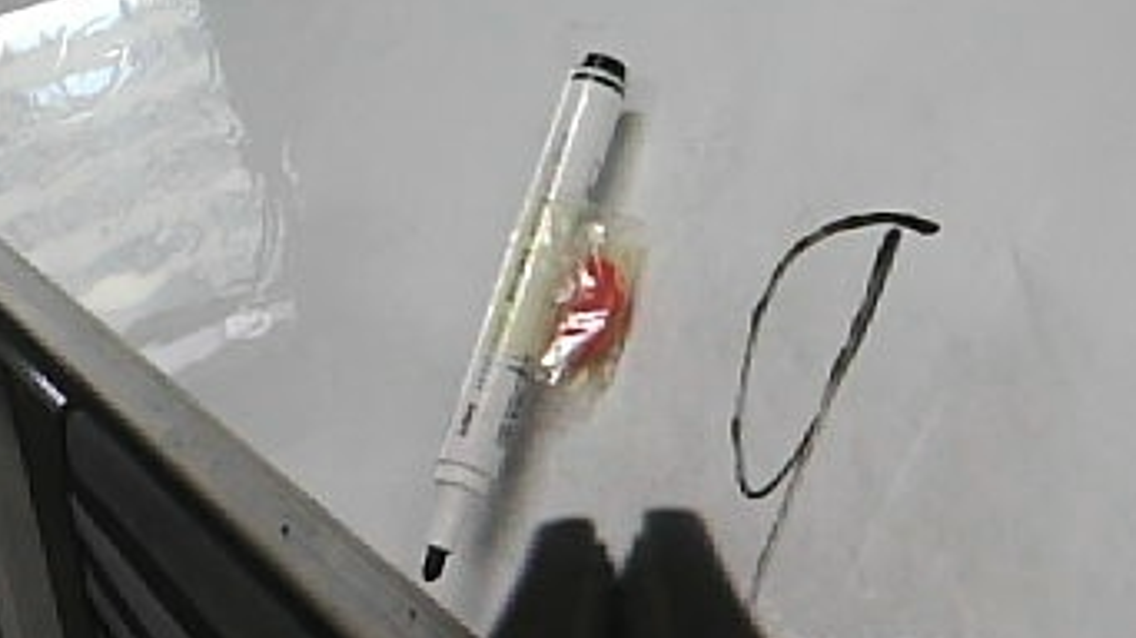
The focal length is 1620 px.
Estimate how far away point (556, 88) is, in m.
0.455
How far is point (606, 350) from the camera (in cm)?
39.3
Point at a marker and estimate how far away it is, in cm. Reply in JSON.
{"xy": [519, 310], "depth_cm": 38.6}
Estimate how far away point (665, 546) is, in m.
0.109
